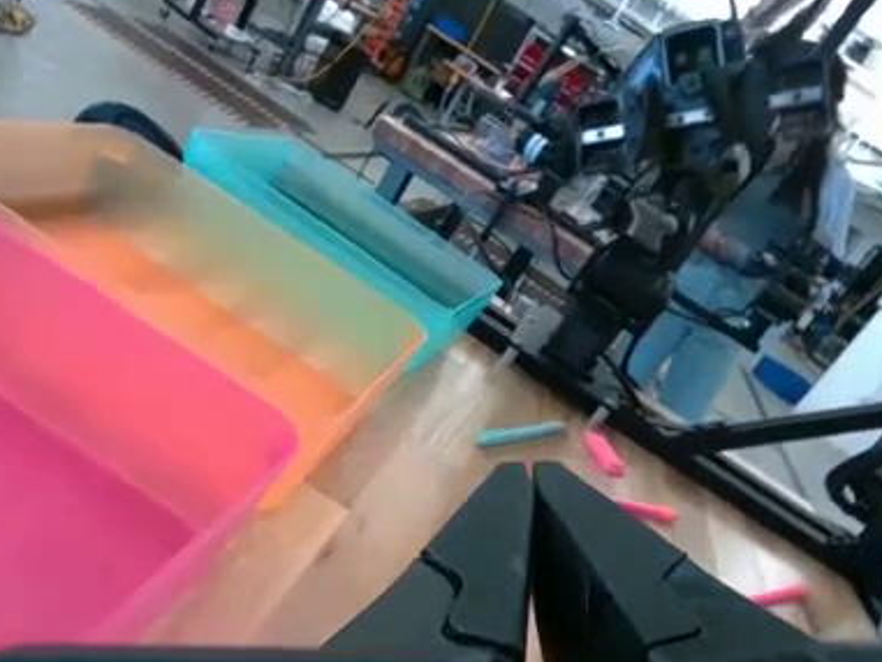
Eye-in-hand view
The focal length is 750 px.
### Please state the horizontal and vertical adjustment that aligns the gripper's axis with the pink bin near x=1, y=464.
Left 0.200 meters, down 0.082 meters

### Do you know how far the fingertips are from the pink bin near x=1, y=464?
Approx. 0.276 meters

